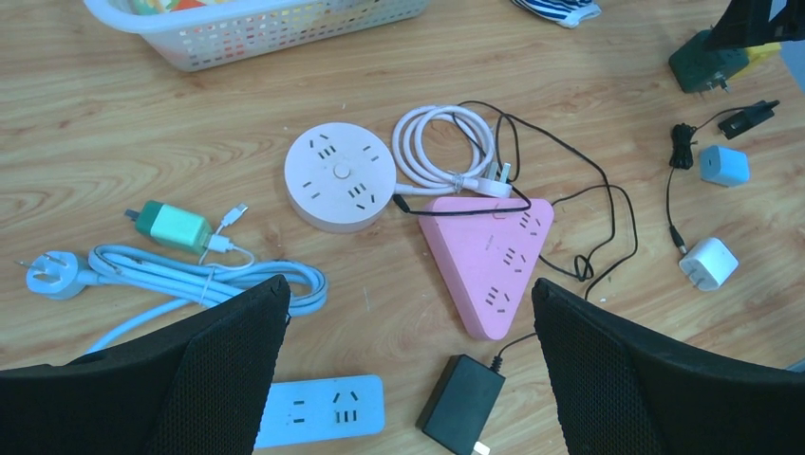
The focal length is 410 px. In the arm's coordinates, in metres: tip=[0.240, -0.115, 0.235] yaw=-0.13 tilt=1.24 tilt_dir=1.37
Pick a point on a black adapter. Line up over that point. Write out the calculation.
Black adapter: at (454, 416)
Spot straight below the gripper: (355, 340)
Gap right in the image ≈ 0.080 m
Gap up in the image ≈ -0.059 m
Image right, in the arm's axes = (cos(yaw), sin(yaw)) = (cos(-0.13), sin(-0.13)) = (0.992, -0.130)
Image up, in the arm's axes = (-sin(yaw), cos(yaw)) = (0.130, 0.992)
Move = gap right × image right + gap up × image up = 0.080 × (0.992, -0.130) + (-0.059) × (0.130, 0.992) = (0.072, -0.069) m
New position = tip + move = (0.240, -0.115) + (0.072, -0.069) = (0.312, -0.184) m
Length of the move = √(0.072² + (-0.069)²) = 0.100 m
Lined up before moving (within 0.02 m)? 0.100 ≥ 0.02, so no
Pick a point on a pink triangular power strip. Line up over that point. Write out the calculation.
Pink triangular power strip: at (484, 245)
Spot straight below the gripper: (355, 340)
Gap right in the image ≈ 0.106 m
Gap up in the image ≈ 0.083 m
Image right, in the arm's axes = (cos(yaw), sin(yaw)) = (cos(-0.13), sin(-0.13)) = (0.992, -0.130)
Image up, in the arm's axes = (-sin(yaw), cos(yaw)) = (0.130, 0.992)
Move = gap right × image right + gap up × image up = 0.106 × (0.992, -0.130) + 0.083 × (0.130, 0.992) = (0.116, 0.069) m
New position = tip + move = (0.240, -0.115) + (0.116, 0.069) = (0.356, -0.046) m
Length of the move = √(0.116² + 0.069²) = 0.135 m
Lined up before moving (within 0.02 m)? 0.135 ≥ 0.02, so no
